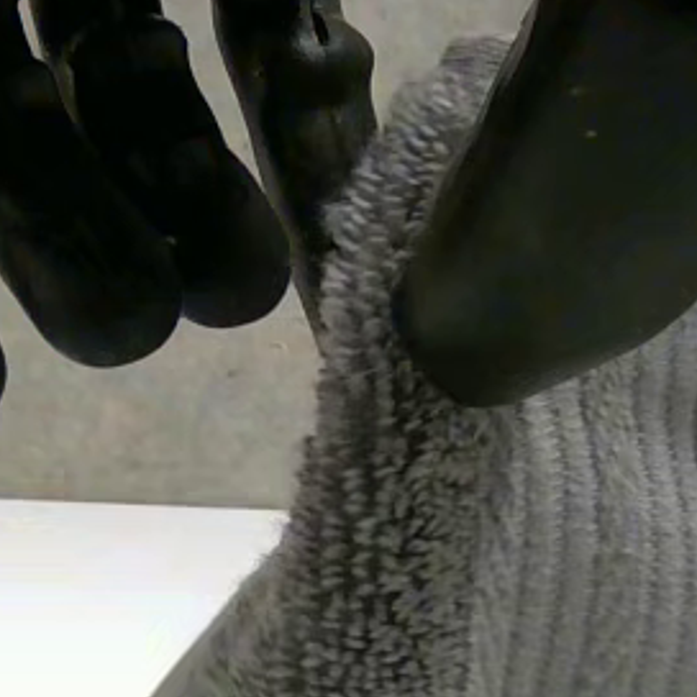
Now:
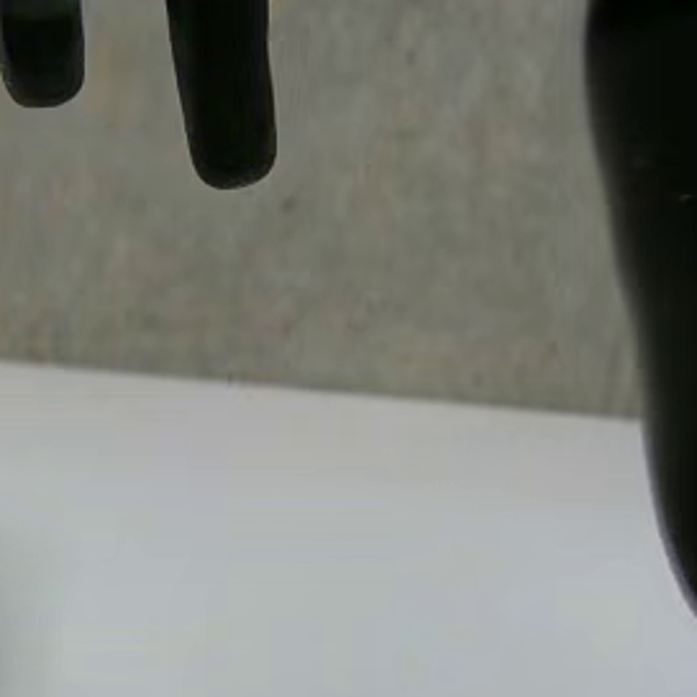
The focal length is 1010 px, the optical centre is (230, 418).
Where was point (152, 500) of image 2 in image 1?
[134, 605]
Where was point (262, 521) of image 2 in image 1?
[207, 616]
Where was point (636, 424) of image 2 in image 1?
hidden
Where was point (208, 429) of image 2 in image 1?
[177, 547]
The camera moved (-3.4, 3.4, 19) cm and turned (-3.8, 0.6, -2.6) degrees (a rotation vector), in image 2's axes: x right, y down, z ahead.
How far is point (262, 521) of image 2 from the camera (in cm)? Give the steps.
Same point in image 1: (207, 616)
Lens distortion: small
Without the rotation = (207, 616) rotated by (3.8, -0.6, 2.6) degrees = (189, 546)
Parallax in x = 189 - 262 = -73 px
Pixels from centre = 189 - 230 = -41 px
Depth = (focal length * move right - pixels from centre * move ahead) / parallax = (1010 * (-3.4) - (-41) * 19) / (-73) = (-3434 - (-779)) / (-73) = -2655 / (-73) = 36.4 cm
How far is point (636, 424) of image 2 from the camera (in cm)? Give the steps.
Same point in image 1: hidden, so can't triangulate
Estimated depth ~ 58.1 cm
